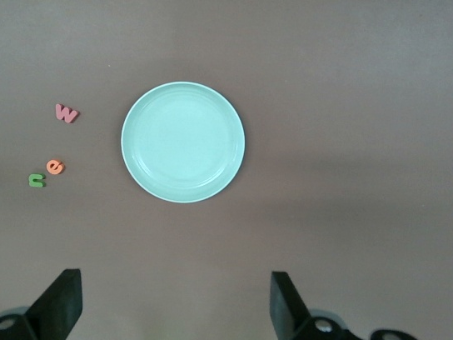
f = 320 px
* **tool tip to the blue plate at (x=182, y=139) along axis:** 381 mm
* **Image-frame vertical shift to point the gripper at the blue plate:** up
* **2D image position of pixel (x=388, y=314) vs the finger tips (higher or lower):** lower
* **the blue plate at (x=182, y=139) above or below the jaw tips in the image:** above
